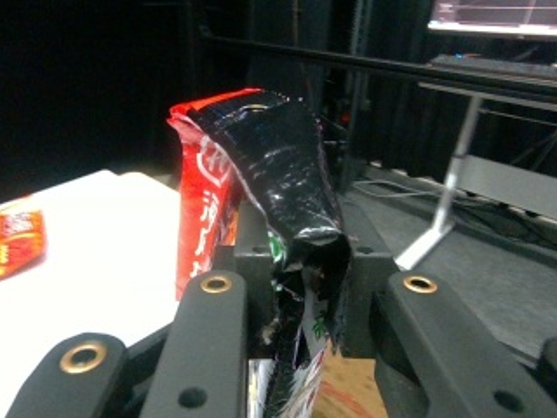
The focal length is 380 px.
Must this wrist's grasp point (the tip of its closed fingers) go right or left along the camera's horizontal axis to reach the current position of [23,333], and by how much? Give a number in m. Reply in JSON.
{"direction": "left", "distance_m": 0.286}

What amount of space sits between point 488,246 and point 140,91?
164.0 centimetres

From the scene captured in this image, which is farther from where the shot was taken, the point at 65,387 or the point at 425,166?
the point at 425,166

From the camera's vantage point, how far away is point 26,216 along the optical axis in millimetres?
581

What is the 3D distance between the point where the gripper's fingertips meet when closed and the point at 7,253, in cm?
54.3

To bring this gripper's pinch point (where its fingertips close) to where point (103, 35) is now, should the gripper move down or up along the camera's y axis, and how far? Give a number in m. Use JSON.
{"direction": "up", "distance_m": 0.623}

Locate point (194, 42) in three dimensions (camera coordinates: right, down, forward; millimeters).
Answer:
(-342, -671, 1504)

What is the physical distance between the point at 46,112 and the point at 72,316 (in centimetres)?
107.4

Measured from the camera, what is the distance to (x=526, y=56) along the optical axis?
141.8 cm

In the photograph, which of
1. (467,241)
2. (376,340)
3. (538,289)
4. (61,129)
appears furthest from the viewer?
(467,241)

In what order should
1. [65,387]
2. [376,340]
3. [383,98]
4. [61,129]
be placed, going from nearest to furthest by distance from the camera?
[65,387]
[376,340]
[61,129]
[383,98]

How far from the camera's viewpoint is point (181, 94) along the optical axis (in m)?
1.632

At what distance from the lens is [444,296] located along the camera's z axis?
2.69 inches

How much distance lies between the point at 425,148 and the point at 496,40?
2.306ft

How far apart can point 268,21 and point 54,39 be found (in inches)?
29.30

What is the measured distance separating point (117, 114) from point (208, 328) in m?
1.580

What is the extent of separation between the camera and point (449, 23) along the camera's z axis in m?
1.381

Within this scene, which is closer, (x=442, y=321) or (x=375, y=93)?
(x=442, y=321)

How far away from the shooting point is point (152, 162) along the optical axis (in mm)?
1670

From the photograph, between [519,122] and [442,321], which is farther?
[519,122]

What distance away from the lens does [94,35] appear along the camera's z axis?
1.280 m

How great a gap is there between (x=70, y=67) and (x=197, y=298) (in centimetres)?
146.6

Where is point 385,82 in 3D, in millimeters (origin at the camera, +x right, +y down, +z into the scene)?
(586, -695, 2111)

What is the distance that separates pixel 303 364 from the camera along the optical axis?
0.090 meters

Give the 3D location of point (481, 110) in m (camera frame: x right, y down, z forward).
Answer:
(0.762, -0.371, 1.461)

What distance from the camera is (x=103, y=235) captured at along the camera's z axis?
1.854 feet

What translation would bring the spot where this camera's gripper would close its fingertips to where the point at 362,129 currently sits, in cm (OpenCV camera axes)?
(38.1, -36.9, 164.3)
